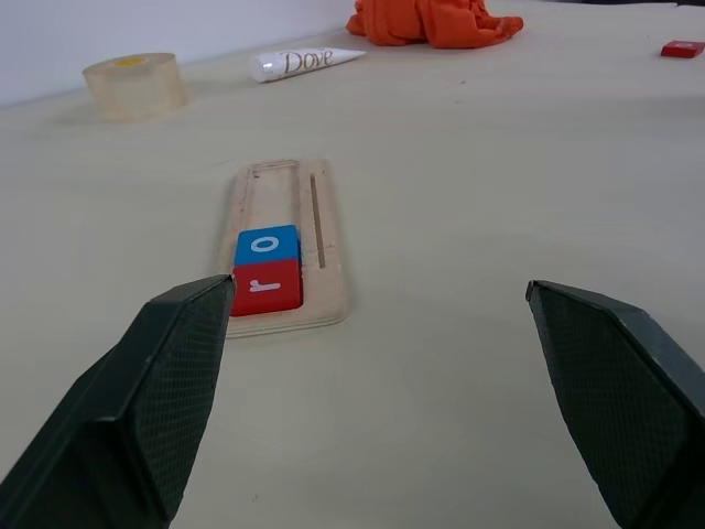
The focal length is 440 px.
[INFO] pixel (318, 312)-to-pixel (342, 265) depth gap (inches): 1.2
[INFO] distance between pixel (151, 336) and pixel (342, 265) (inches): 6.3
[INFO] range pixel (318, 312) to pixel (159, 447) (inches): 5.2
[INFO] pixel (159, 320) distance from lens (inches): 2.8
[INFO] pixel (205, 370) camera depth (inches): 3.2
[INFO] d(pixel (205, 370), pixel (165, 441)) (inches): 0.7
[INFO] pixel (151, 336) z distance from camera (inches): 2.6
